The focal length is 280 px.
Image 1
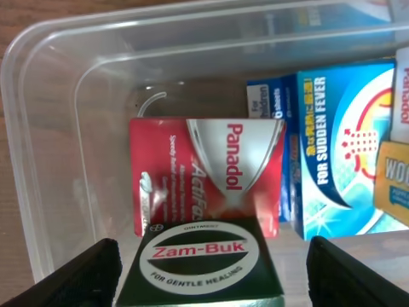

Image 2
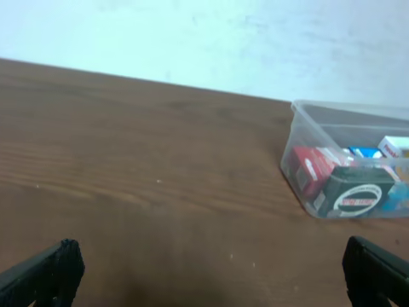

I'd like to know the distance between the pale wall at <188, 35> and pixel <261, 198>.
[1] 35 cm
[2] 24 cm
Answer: [1]
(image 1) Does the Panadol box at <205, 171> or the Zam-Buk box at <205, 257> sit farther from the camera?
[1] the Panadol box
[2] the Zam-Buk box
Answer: [1]
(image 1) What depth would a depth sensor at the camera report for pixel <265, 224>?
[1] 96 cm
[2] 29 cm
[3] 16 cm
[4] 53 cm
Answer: [3]
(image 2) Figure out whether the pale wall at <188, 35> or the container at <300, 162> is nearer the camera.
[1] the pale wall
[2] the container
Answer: [2]
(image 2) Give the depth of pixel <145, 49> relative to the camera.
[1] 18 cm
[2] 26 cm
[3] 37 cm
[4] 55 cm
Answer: [4]
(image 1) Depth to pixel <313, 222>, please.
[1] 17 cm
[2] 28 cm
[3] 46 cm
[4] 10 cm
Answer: [1]
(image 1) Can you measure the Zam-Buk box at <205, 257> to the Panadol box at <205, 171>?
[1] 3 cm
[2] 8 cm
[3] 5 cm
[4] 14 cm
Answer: [3]
